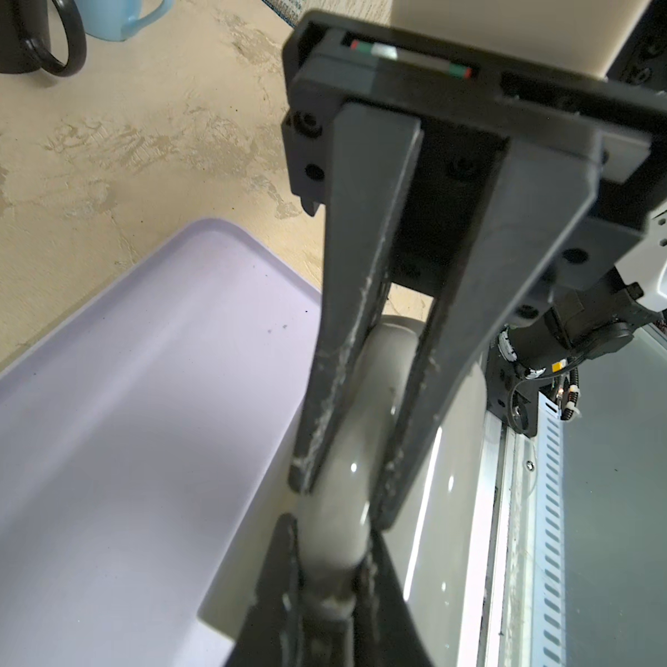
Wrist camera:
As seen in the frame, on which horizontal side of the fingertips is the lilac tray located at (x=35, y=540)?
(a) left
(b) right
(a) left

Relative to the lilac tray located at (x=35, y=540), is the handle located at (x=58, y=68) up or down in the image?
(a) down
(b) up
(b) up

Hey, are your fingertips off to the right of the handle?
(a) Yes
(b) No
(a) Yes

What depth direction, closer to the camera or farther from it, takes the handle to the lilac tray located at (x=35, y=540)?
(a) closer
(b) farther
(a) closer

